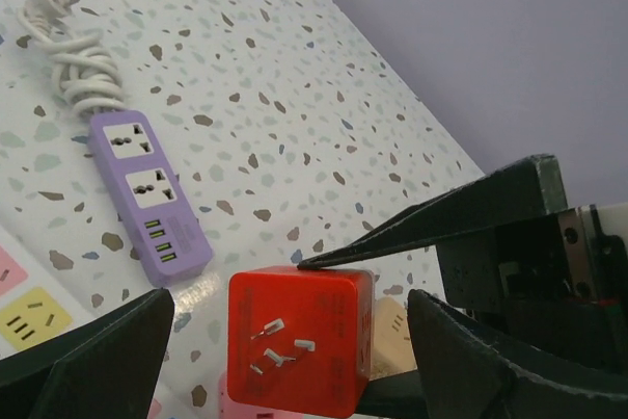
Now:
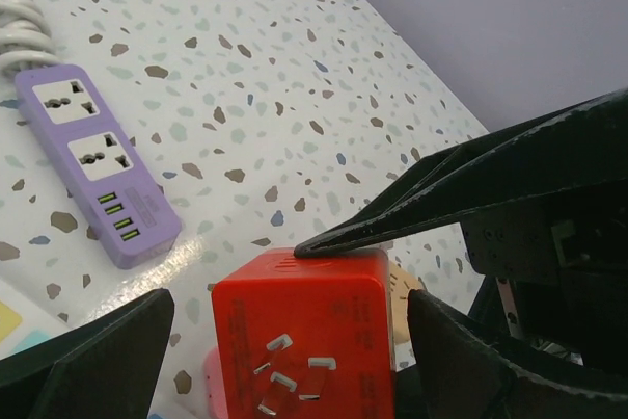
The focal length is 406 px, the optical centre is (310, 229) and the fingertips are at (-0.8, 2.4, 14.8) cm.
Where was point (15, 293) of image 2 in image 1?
[68, 297]
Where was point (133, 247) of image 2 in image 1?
[169, 269]
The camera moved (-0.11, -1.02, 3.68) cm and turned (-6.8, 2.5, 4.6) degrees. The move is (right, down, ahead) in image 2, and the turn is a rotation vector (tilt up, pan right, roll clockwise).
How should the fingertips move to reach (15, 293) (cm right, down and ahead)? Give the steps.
In image 1: (68, 297)
Lens distortion: small
With the camera's turn undone = (68, 297) rotated by (6.8, -2.5, -4.6) degrees = (52, 269)
Disparity in x = 52 - 15 = 37 px
Pixels from centre = 52 - 310 = -258 px
Depth = (focal length * move right - pixels from centre * move ahead) / disparity = (406 * (-0.11) - (-258) * 3.68) / 37 = (-44.66 - (-949.44)) / 37 = 904.78 / 37 = 24.5 cm
Right of the camera ≈ -18.1 cm
Down from the camera ≈ 3.9 cm
From the fingertips = (right, down, depth) - fingertips = (-18.1, 3.9, 24.5) - (-0.8, 2.4, 14.8) = (-17.3, 1.5, 9.7) cm
If I closed now, would that point be between the fingertips? no
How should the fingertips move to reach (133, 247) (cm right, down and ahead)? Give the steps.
In image 1: (169, 269)
Lens distortion: small
With the camera's turn undone = (169, 269) rotated by (6.8, -2.5, -4.6) degrees = (152, 233)
Disparity in x = 152 - 133 = 19 px
Pixels from centre = 152 - 310 = -158 px
Depth = (focal length * move right - pixels from centre * move ahead) / disparity = (406 * (-0.11) - (-158) * 3.68) / 19 = (-44.66 - (-581.44)) / 19 = 536.78 / 19 = 28.3 cm
Right of the camera = (x - centre x) * depth / focal length = (133 - 310) * 28.3 / 406 = -12.3 cm
Down from the camera = (y - centre y) * depth / focal length = (247 - 229) * 28.3 / 406 = 1.3 cm
From the fingertips = (right, down, depth) - fingertips = (-12.3, 1.3, 28.3) - (-0.8, 2.4, 14.8) = (-11.5, -1.1, 13.5) cm
If I closed now, would that point be between the fingertips? no
